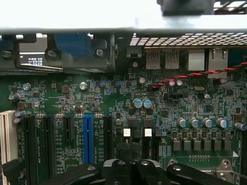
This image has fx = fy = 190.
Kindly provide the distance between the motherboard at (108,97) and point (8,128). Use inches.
4.1 in
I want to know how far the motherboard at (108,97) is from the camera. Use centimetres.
19.2 cm
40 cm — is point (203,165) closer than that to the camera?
yes
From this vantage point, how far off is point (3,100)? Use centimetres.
18.9 cm
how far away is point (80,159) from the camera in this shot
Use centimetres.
19.6 cm
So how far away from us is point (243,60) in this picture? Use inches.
7.4 in
